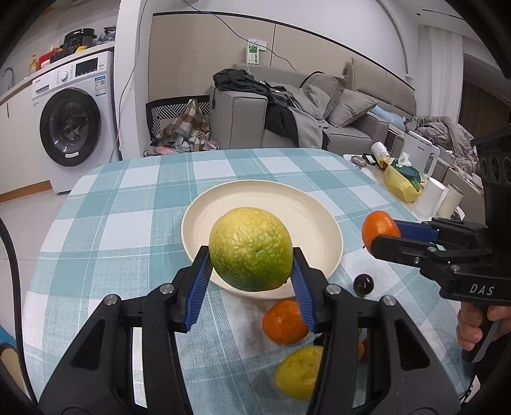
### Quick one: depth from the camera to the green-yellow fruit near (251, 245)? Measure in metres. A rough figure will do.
0.09 metres

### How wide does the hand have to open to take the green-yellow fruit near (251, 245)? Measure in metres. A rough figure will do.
0.04 metres

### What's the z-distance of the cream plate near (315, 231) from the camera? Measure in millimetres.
262 millimetres

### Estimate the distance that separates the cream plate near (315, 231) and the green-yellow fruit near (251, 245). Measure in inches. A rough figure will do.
8 inches

